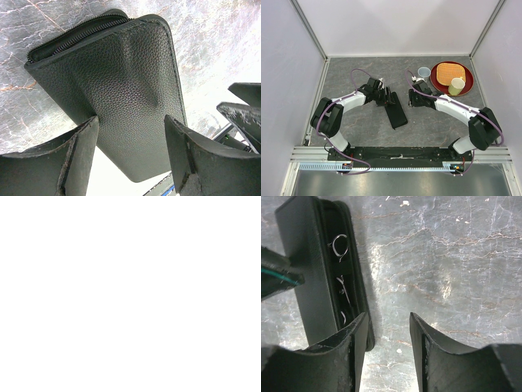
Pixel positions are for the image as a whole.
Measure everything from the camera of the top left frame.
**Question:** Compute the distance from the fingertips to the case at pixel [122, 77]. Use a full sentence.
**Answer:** The gap between the jaw tips and the case at pixel [122, 77] is about 41mm.

